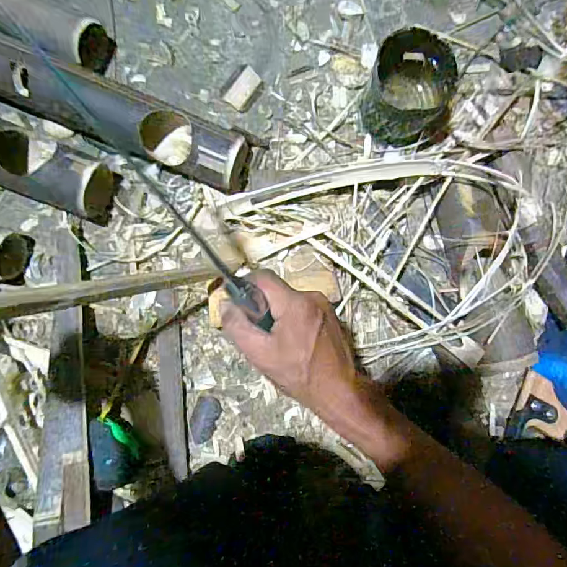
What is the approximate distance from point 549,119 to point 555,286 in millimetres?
246

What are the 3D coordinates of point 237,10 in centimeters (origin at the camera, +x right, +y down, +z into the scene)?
(-5.9, -37.0, 64.5)

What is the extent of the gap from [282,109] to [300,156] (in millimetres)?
69

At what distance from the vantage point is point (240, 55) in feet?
2.095

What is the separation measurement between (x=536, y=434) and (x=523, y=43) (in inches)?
21.87

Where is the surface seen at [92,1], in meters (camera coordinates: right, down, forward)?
(-0.247, -0.365, 0.637)

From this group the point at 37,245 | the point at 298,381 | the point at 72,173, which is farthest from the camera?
the point at 37,245

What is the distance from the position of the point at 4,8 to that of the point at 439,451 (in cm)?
78.8

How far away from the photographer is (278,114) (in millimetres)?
634

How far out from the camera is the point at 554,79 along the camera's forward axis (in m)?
0.630

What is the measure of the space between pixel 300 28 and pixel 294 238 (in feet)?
1.010

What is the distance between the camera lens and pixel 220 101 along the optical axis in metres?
0.633

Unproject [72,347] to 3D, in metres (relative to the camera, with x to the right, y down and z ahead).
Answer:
(-0.258, 0.082, 0.573)

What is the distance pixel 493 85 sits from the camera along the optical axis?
63.1cm

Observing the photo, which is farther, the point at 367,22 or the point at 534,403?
the point at 367,22

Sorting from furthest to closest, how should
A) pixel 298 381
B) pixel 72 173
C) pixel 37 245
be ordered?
pixel 37 245 → pixel 72 173 → pixel 298 381

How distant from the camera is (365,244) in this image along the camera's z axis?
60.9cm

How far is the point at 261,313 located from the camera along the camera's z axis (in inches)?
14.13

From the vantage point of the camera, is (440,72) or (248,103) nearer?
(440,72)

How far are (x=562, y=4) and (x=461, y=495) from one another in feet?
2.338

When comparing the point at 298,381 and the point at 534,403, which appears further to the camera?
the point at 534,403

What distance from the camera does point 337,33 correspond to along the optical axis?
64.0 centimetres

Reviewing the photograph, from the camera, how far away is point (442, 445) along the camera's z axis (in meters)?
0.577
